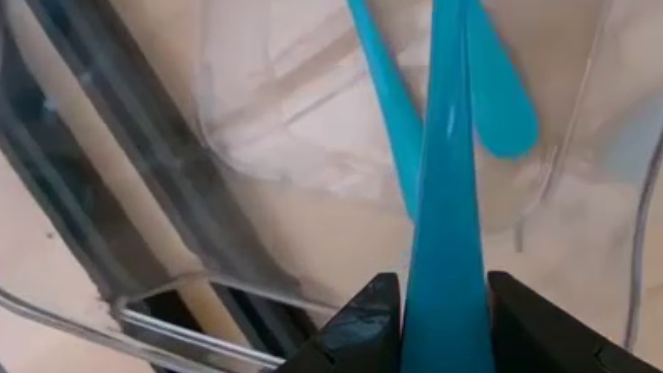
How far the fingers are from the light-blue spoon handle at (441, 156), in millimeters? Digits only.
33

